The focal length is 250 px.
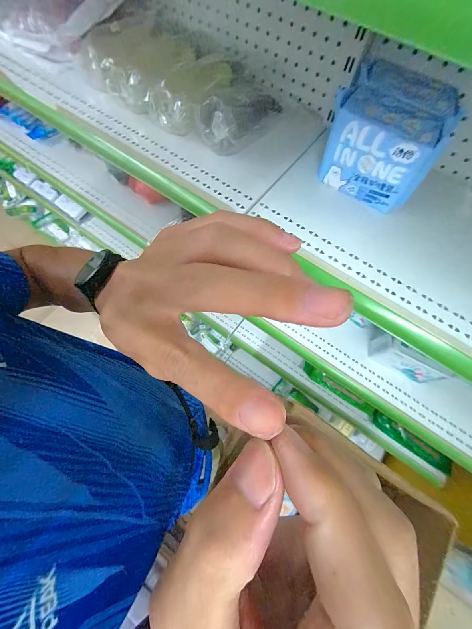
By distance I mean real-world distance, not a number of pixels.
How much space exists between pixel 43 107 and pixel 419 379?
3.442 ft

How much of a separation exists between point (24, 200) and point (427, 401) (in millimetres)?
2291

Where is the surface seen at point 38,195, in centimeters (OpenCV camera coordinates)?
(-100.7, -59.5, 129.1)

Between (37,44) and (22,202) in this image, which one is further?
(22,202)

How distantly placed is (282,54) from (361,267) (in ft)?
1.581

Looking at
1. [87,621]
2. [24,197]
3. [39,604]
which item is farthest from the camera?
[24,197]

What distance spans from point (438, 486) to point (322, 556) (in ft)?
3.777

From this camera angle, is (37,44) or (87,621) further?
(37,44)

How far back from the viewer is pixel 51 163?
3.065ft

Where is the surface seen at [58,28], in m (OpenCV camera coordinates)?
(-0.344, -0.551, 0.505)

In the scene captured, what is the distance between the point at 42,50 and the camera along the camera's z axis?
565 mm

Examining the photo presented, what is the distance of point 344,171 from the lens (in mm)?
433

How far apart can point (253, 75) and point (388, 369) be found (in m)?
0.778

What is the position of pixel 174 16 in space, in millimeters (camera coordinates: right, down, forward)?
(-143, -686, 604)

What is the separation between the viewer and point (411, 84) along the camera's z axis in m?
0.413

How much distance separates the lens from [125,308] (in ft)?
0.390

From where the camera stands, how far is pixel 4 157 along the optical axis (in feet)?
4.232

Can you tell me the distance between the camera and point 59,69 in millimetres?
594

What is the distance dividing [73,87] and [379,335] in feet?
3.075

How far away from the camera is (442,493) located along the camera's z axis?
2.640 ft

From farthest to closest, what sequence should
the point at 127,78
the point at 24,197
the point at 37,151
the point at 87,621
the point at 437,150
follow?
the point at 24,197 → the point at 37,151 → the point at 127,78 → the point at 437,150 → the point at 87,621

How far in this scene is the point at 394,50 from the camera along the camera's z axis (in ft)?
1.402

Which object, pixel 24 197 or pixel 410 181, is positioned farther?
pixel 24 197
